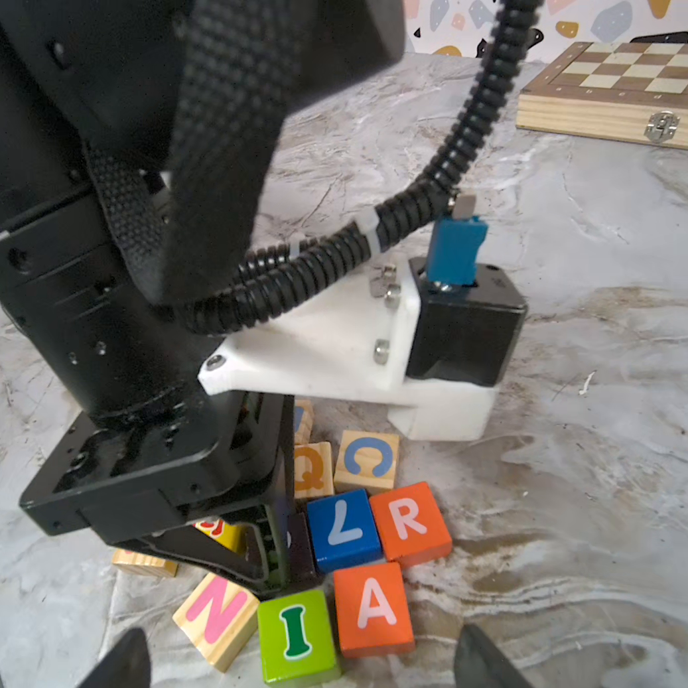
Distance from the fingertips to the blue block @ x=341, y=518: 0.11 meters.
